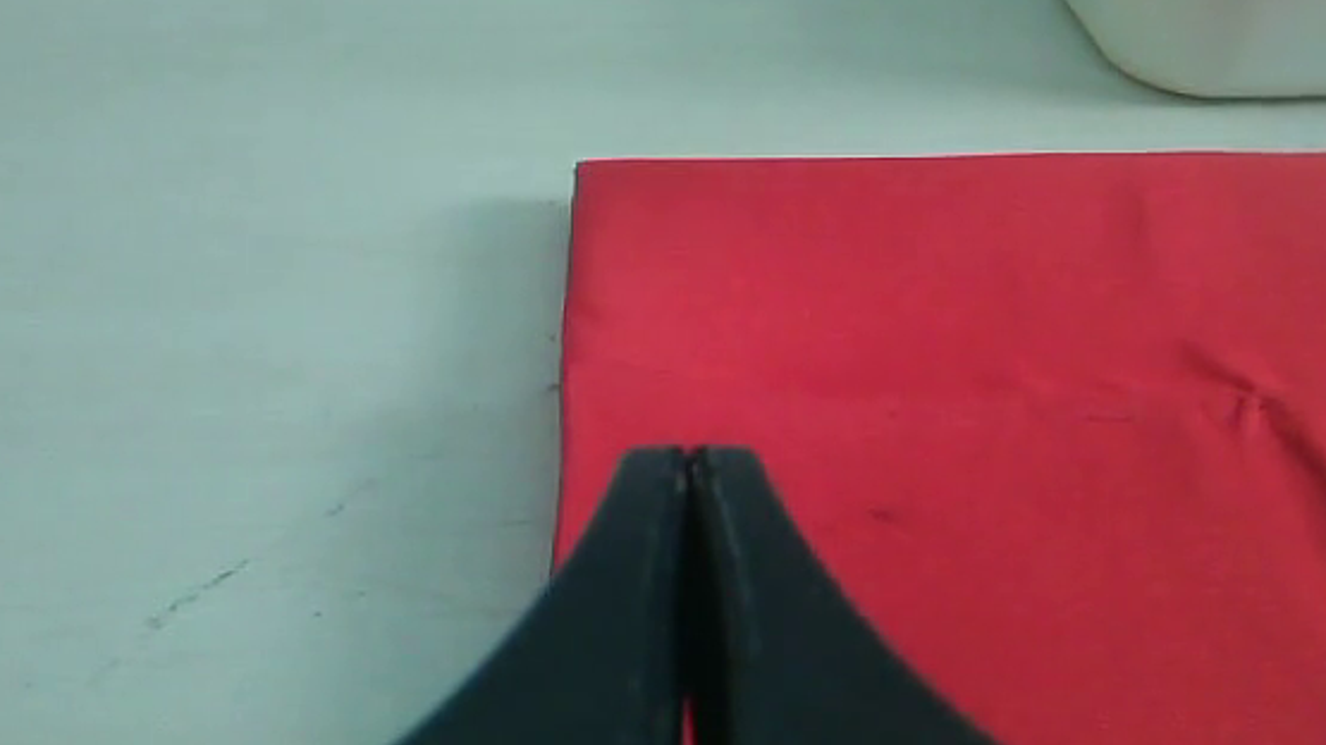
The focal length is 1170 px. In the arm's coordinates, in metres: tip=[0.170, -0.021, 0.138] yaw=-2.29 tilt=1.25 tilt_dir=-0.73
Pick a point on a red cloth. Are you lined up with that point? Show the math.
Red cloth: at (1002, 414)
Going straight down, the gripper lands: below the image
Offset right in the image: about 0.098 m
Offset up in the image: about 0.168 m
Image right, in the arm's axes = (cos(yaw), sin(yaw)) = (cos(-2.29), sin(-2.29)) = (-0.659, -0.752)
Image up, in the arm's axes = (-sin(yaw), cos(yaw)) = (0.752, -0.659)
Move = offset right * image right + offset up * image up = 0.098 * (-0.659, -0.752) + 0.168 * (0.752, -0.659) = (0.062, -0.184) m
New position = tip + move = (0.170, -0.021) + (0.062, -0.184) = (0.232, -0.205) m
Length of the move = sqrt(0.062^2 + (-0.184)^2) = 0.194 m
Lined up (within 0.02 m)? 0.194 >= 0.02, so no
